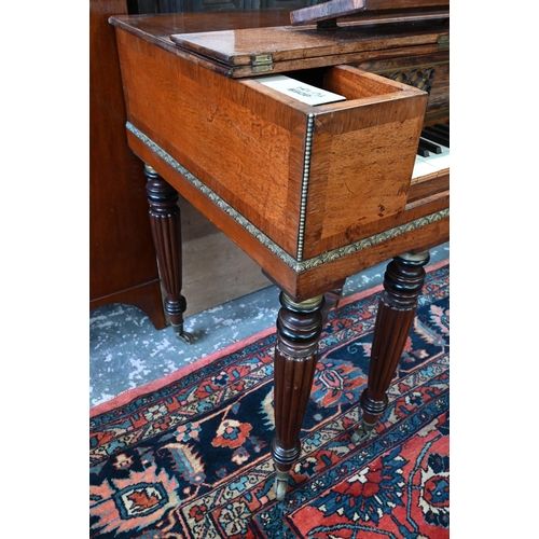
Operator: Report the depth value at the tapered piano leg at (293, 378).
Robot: Around 173.2 cm.
